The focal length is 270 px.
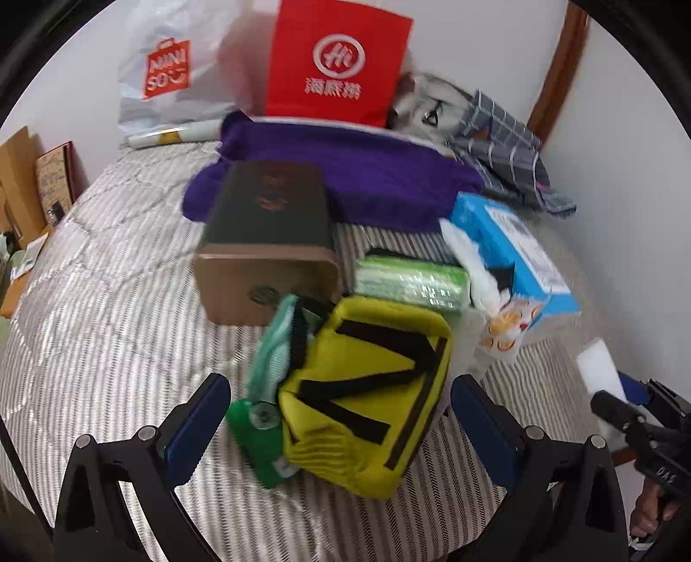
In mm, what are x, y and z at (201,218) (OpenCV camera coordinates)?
(-134, -79, 219)

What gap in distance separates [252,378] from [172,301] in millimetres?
91

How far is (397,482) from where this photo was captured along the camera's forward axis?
0.092 m

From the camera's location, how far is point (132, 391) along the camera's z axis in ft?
0.407

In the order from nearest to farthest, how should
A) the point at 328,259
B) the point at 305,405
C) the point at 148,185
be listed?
the point at 305,405 < the point at 328,259 < the point at 148,185

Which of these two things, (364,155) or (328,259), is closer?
(328,259)

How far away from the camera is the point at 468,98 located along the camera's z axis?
0.371 metres

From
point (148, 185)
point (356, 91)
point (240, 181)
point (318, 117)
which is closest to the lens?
point (240, 181)

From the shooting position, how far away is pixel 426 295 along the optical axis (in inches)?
6.04

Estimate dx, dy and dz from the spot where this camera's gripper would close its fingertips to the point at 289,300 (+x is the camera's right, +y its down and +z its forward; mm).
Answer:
(-28, -35, 14)

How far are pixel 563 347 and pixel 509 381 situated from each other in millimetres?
122

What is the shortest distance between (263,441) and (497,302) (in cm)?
17.4

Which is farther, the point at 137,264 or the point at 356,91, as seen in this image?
the point at 356,91

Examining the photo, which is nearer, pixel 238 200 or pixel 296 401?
pixel 296 401

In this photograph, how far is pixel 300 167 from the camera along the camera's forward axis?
0.625 ft

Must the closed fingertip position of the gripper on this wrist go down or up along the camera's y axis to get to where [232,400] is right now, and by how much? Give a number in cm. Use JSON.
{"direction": "down", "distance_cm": 2.4}

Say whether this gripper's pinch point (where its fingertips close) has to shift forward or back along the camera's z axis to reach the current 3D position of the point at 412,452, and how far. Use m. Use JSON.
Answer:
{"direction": "back", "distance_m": 0.027}

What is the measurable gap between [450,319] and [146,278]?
228 mm

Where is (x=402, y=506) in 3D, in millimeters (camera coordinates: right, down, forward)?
(36, 122, 120)

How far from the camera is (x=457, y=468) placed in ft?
0.453

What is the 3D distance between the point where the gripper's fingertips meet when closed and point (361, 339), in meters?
0.022

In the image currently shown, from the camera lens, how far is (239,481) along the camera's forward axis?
0.113 metres

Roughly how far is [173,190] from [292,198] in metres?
0.200

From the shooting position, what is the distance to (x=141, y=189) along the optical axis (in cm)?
24.1

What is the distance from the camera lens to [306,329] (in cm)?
13.5

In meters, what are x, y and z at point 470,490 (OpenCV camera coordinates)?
(0.087, 0.128, 0.129)

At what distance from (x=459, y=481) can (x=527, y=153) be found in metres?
0.447
